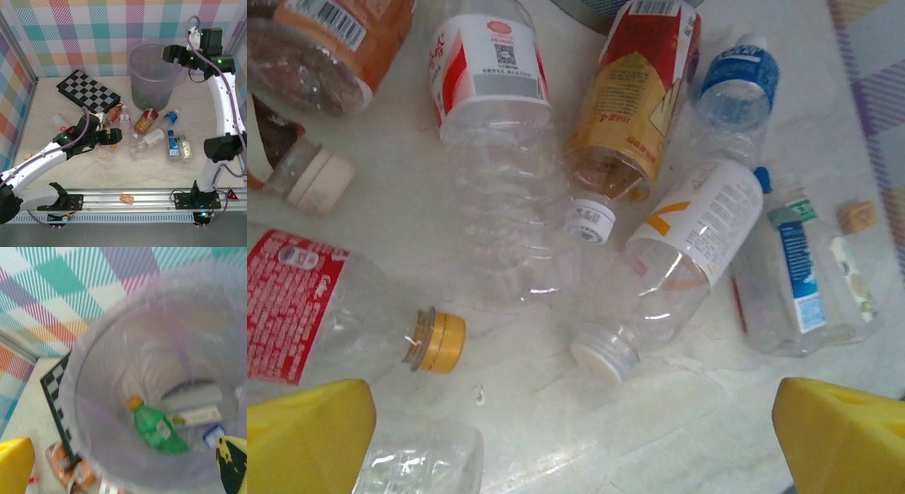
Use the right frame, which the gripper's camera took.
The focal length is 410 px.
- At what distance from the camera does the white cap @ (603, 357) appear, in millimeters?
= 232
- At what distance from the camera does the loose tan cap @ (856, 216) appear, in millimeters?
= 478
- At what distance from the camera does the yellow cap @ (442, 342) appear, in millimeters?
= 192
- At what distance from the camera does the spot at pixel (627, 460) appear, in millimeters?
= 280
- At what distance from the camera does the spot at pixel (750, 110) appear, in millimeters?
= 328
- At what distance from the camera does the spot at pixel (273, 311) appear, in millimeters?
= 148
